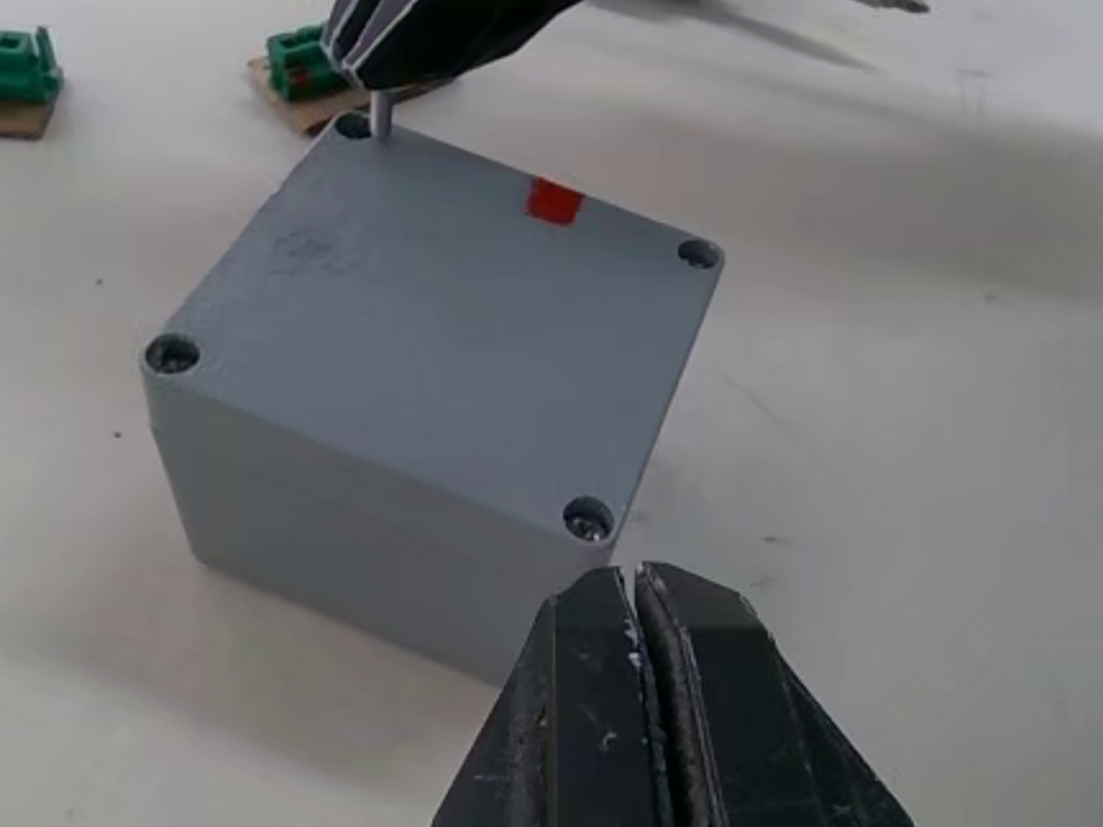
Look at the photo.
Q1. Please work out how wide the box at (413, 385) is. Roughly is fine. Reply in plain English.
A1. The span of the box at (413, 385) from edge to edge is 7 cm.

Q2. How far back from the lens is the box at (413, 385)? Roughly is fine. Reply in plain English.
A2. Along the camera's viewing axis, the box at (413, 385) is 15 cm out.

